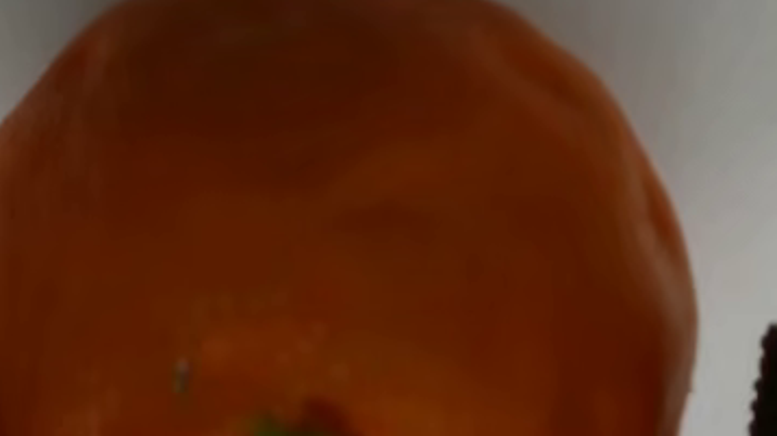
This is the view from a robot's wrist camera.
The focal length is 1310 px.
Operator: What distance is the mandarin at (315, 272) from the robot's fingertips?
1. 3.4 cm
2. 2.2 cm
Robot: 2. 2.2 cm
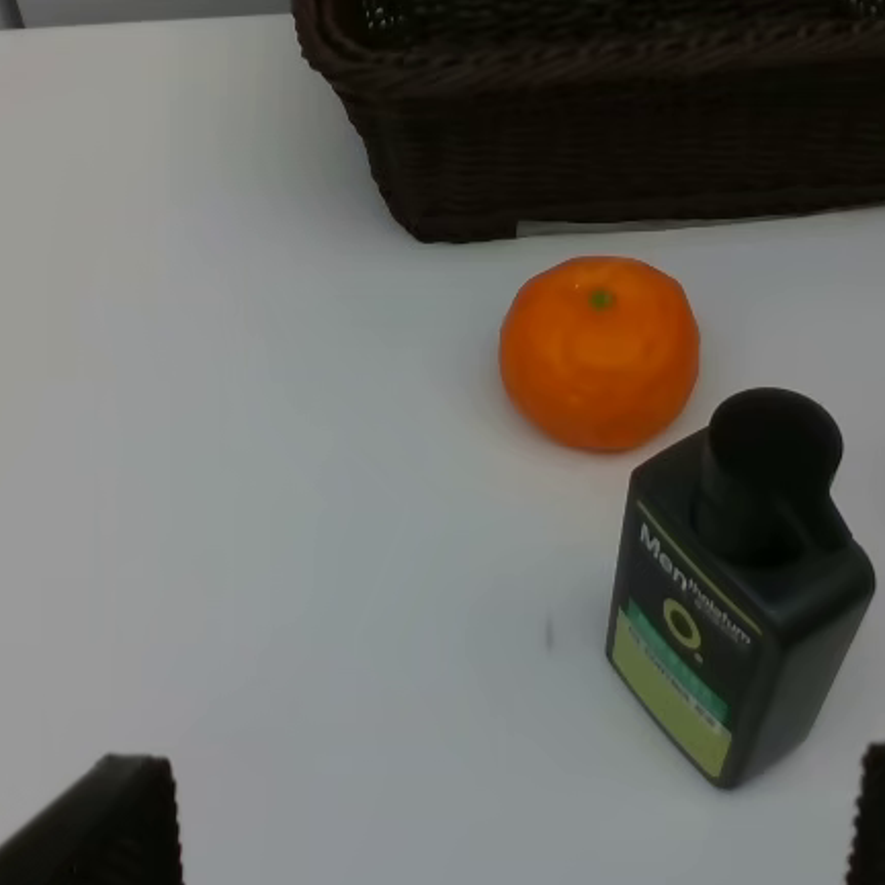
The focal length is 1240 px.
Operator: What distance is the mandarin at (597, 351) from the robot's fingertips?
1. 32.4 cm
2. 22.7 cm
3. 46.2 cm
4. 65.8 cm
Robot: 1. 32.4 cm
